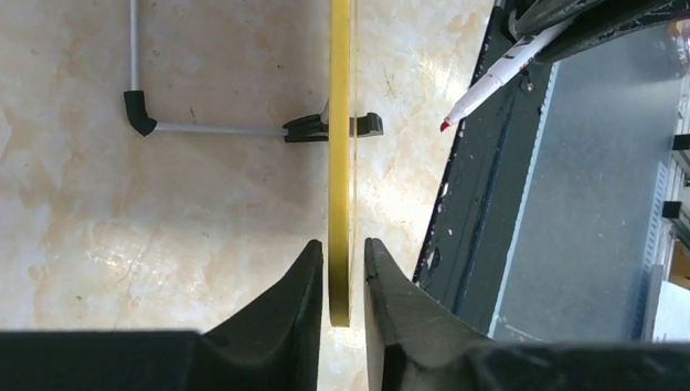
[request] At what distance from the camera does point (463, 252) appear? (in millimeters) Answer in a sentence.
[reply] From the lens, point (463, 252) is about 458 mm away.
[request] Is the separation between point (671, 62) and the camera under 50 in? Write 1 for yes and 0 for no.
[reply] 1
